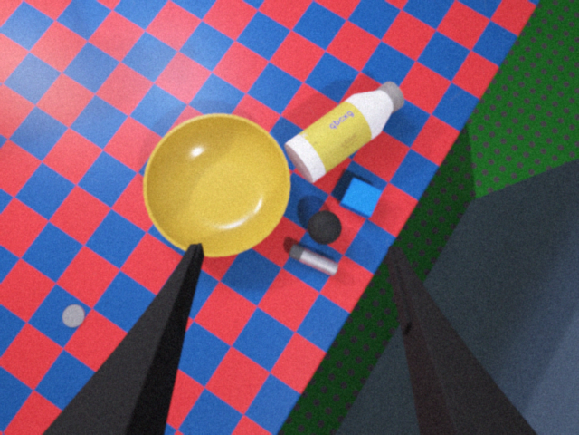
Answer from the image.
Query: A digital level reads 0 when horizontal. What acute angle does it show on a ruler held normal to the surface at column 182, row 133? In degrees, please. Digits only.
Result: 29
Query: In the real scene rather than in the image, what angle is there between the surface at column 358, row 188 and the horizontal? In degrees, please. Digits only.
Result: 0
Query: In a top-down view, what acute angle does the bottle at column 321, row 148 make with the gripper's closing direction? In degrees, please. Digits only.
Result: 38
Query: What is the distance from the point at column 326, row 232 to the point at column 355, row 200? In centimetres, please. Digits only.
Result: 4.9
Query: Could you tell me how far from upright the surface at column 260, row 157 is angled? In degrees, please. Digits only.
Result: 50
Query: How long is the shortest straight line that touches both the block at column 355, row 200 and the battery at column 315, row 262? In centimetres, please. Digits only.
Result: 5.6
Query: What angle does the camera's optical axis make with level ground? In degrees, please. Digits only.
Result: 81
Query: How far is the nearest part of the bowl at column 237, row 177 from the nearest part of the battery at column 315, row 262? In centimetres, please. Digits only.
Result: 3.0
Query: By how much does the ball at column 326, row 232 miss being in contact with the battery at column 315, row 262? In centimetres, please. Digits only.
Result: 1.1
